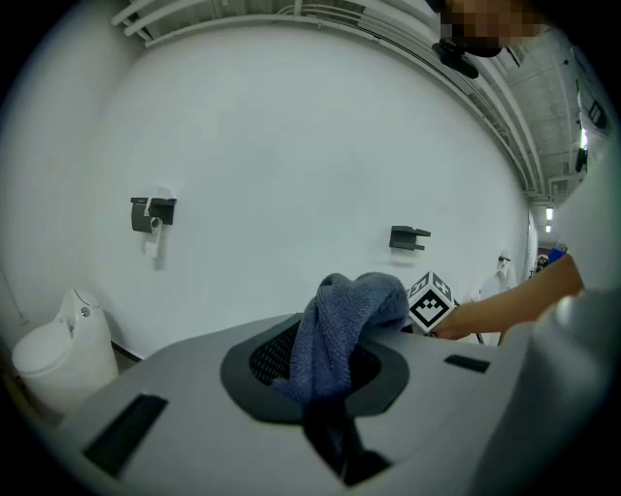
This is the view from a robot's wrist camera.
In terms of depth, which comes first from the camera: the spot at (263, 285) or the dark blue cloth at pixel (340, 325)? the dark blue cloth at pixel (340, 325)
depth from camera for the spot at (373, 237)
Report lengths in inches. 24.0 inches
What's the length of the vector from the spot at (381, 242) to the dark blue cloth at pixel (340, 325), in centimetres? 62.8 centimetres
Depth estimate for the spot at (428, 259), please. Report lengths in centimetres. 67.9 centimetres
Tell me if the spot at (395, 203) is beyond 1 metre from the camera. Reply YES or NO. NO
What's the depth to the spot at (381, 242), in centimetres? 61.9 centimetres
